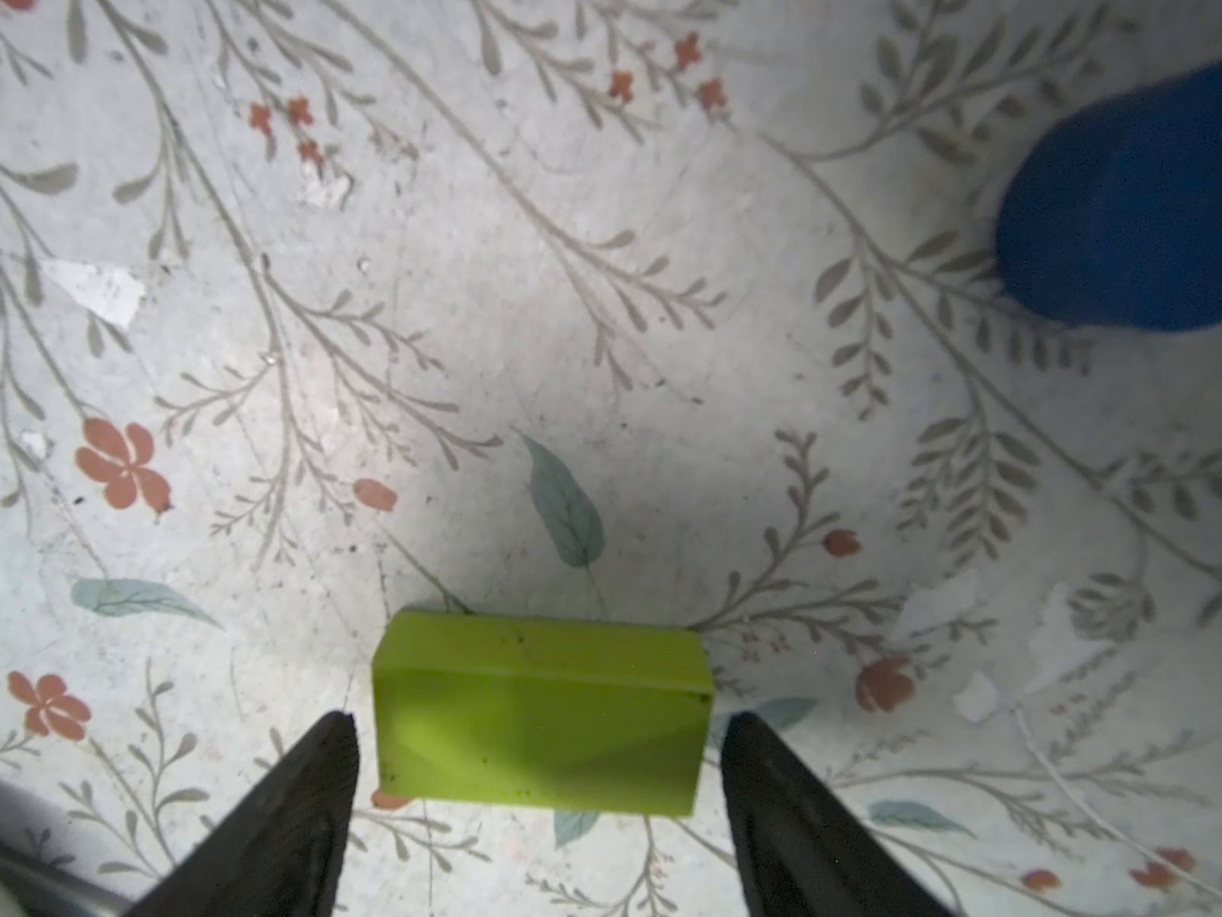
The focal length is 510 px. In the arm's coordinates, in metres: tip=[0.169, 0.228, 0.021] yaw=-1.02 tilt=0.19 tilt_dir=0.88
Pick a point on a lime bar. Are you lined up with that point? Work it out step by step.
Lime bar: pixel (541, 690)
Where the gripper would land: (535, 740)
Gap right in the picture ≈ 0.001 m
Gap up in the picture ≈ 0.013 m
Picture right, in the arm's axes = (cos(yaw), sin(yaw)) = (cos(-1.02), sin(-1.02)) = (0.523, -0.852)
Picture up, in the arm's axes = (-sin(yaw), cos(yaw)) = (0.852, 0.523)
Move = gap right * picture right + gap up * picture up = 0.001 * (0.523, -0.852) + 0.013 * (0.852, 0.523) = (0.012, 0.006) m
New position = tip + move = (0.169, 0.228) + (0.012, 0.006) = (0.181, 0.234) m
Length of the move = sqrt(0.012^2 + 0.006^2) = 0.013 m
Lined up (within 0.02 m)? 0.013 < 0.02, so yes
